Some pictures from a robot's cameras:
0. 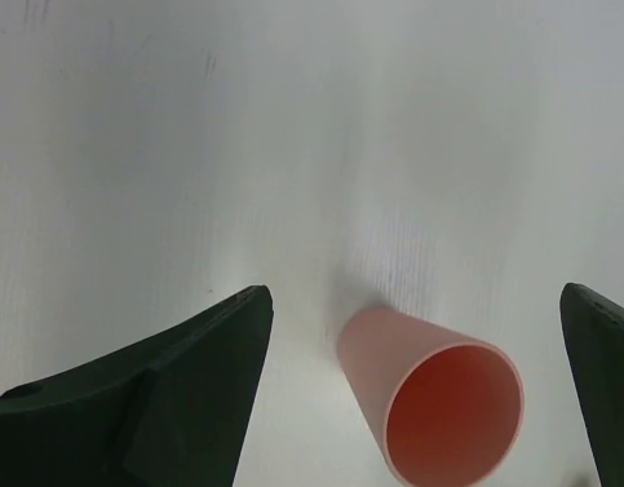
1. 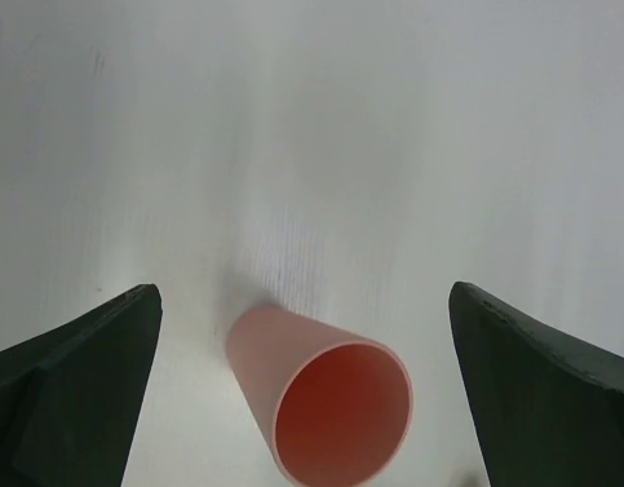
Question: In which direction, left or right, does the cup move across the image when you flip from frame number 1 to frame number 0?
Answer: right

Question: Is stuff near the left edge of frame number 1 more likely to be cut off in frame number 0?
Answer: no

